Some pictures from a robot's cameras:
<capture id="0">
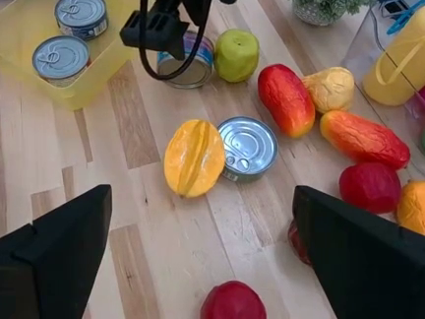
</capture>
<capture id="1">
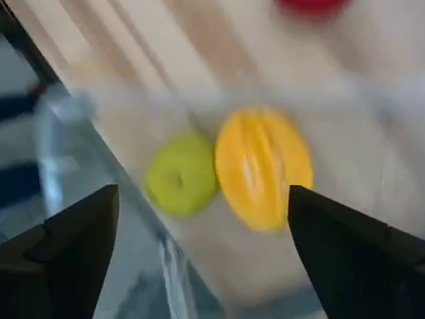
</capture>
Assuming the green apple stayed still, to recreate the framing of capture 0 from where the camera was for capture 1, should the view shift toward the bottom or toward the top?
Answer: toward the bottom
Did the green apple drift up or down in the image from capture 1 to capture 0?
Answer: up
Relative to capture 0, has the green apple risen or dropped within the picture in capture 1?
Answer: dropped
